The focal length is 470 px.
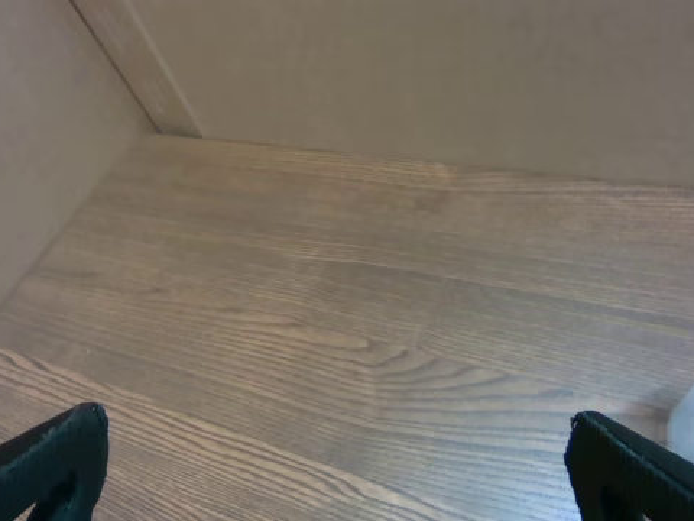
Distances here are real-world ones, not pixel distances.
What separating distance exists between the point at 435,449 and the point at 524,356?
0.117 m

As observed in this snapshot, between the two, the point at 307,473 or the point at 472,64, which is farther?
the point at 472,64

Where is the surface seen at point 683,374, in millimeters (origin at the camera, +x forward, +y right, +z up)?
(394, 283, -96)

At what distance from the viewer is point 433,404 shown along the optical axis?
41.7cm

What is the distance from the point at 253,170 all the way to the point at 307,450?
1.260ft

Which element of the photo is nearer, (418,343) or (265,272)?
(418,343)

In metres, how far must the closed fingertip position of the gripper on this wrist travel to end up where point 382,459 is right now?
0.333

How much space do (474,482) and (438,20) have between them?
0.405m

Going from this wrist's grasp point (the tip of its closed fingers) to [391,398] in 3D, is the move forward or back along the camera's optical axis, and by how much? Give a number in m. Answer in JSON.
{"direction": "forward", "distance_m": 0.332}

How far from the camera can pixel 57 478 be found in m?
0.078

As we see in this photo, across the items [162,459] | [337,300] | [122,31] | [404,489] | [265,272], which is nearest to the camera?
[404,489]

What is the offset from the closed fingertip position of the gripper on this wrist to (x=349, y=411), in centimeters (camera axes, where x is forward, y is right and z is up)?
(33.2, 0.4, -10.4)

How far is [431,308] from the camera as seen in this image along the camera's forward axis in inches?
18.62

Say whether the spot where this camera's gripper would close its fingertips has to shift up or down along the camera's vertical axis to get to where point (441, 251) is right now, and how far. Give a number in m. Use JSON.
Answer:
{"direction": "up", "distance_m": 0.044}

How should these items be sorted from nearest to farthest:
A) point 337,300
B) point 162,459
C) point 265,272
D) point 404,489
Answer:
point 404,489 → point 162,459 → point 337,300 → point 265,272

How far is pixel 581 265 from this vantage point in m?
0.469

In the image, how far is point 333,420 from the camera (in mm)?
425

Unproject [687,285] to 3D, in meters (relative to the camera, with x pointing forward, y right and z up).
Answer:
(0.437, 0.318, -0.024)

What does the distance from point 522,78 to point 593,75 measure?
0.203ft

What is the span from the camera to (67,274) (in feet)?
1.953

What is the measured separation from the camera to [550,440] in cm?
38.3

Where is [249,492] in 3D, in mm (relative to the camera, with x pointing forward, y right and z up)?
(401, -84, -200)

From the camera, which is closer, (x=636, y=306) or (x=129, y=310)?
(x=636, y=306)

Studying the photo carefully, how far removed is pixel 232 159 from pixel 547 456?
0.529 metres

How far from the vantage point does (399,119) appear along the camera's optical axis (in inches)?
21.56

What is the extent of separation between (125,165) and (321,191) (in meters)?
0.328

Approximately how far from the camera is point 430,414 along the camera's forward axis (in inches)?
16.24
